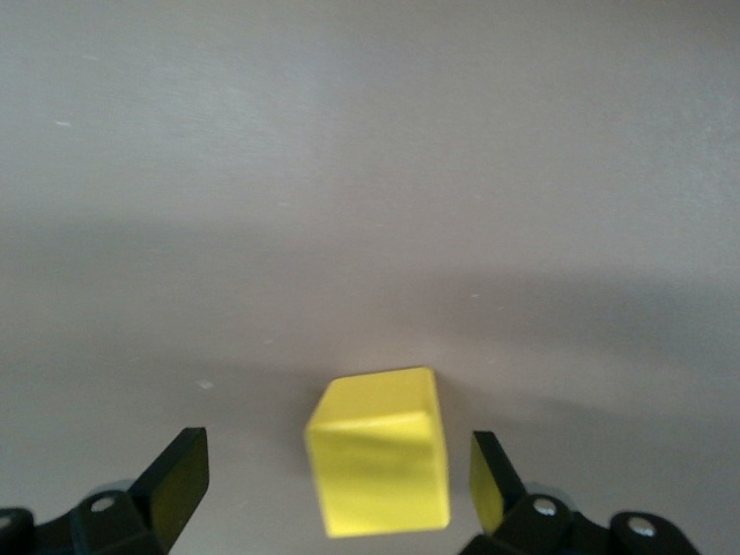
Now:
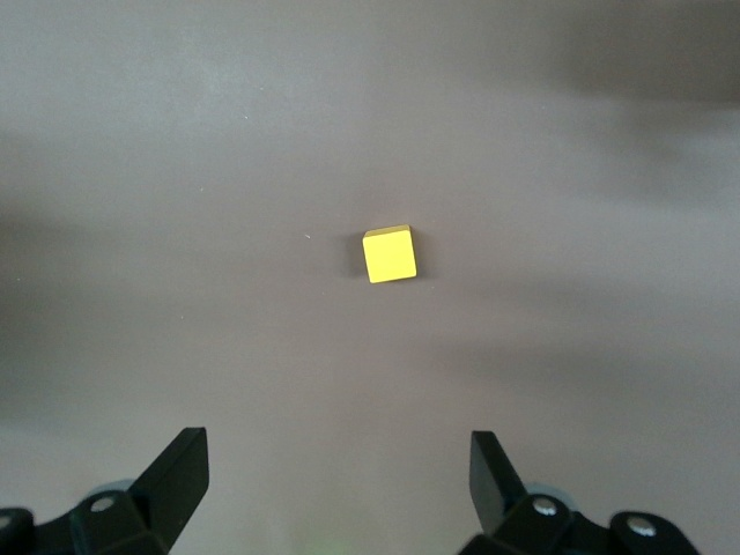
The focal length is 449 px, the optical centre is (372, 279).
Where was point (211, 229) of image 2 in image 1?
[16, 358]
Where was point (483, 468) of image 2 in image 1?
on the gripper
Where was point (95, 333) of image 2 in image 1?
out of view
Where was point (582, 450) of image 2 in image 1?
out of view
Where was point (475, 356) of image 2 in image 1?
out of view
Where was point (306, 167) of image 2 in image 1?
[202, 233]
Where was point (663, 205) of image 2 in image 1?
out of view
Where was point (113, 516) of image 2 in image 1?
on the gripper
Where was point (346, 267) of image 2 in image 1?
[293, 452]
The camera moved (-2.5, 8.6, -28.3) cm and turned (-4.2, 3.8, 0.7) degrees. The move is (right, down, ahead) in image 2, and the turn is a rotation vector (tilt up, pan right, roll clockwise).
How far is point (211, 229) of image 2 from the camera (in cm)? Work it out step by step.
Same point in image 1: (16, 358)
Lens distortion: small
Corrected for the turn = (16, 358) rotated by (4.2, -3.8, -0.7) degrees = (-30, 333)
Shift in x = -30 - 211 = -241 px
Pixels from centre = -30 - 372 = -402 px
Depth = (focal length * move right - pixels from centre * move ahead) / shift = (449 * (-2.5) - (-402) * (-28.3)) / (-241) = (-1122.5 - 11376.6) / (-241) = -12499.1 / (-241) = 51.9 cm
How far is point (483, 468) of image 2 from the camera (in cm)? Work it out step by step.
Same point in image 1: it moves with the camera, so can't triangulate
Estimated depth ~ 13.0 cm
